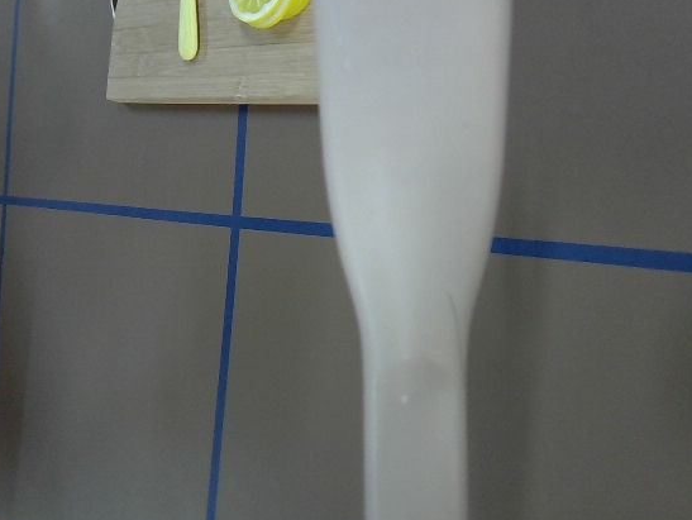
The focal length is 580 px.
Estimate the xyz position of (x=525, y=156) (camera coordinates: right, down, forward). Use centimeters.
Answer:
(10.6, -6.1, 34.2)

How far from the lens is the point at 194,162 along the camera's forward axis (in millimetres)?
514

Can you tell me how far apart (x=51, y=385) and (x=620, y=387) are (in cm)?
58.2

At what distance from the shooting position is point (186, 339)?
51.9 cm

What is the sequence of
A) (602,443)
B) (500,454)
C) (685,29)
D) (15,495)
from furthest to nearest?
(15,495)
(500,454)
(602,443)
(685,29)

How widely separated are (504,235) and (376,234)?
0.737ft

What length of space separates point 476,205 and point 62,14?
651mm

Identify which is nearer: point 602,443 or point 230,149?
point 602,443

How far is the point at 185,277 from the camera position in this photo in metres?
0.520

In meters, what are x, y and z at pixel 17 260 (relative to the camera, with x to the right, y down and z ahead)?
(-0.385, 0.000, 0.695)

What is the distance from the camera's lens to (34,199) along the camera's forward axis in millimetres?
673

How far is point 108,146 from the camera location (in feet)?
1.930

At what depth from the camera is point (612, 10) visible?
312 millimetres

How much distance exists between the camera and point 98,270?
0.597 m

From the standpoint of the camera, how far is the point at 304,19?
42.7cm

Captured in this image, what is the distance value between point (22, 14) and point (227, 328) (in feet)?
1.613

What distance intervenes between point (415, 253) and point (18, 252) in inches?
26.87

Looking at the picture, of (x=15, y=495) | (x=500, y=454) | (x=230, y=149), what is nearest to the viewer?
(x=500, y=454)

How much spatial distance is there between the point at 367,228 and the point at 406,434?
0.167 feet

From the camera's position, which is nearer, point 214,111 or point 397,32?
point 397,32

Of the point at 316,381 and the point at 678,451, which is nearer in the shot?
the point at 678,451

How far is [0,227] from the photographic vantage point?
0.721 metres

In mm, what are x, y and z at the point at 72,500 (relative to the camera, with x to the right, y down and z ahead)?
(-286, 251, 625)
